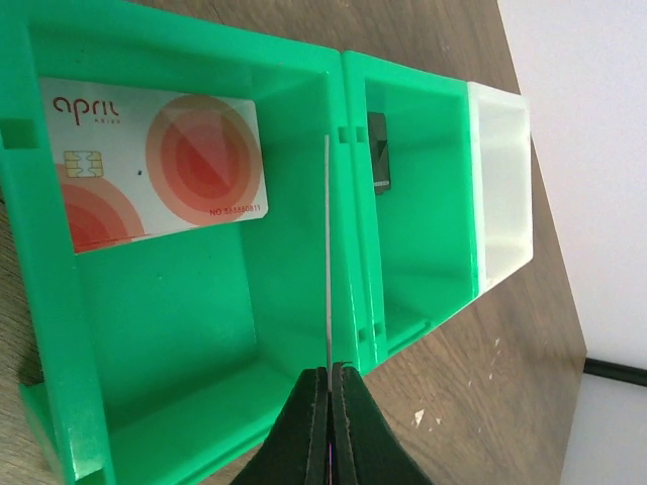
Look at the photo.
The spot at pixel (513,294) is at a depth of 55 centimeters.
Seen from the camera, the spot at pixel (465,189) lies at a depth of 26 centimeters.
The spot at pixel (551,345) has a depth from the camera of 70 centimeters.
